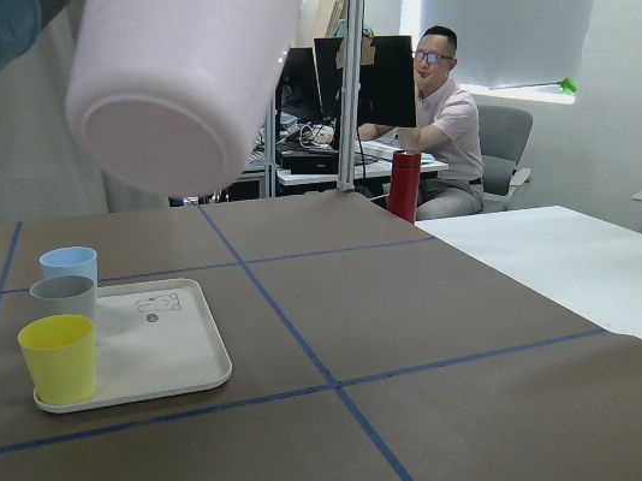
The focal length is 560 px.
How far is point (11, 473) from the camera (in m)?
0.52
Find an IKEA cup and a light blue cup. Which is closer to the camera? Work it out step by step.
IKEA cup: pixel (67, 349), depth: about 56.1 cm
Light blue cup: pixel (63, 261), depth: about 80.0 cm
Depths: 56.1 < 80.0
Closer: IKEA cup
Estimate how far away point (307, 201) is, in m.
1.36
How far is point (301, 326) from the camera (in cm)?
77.4
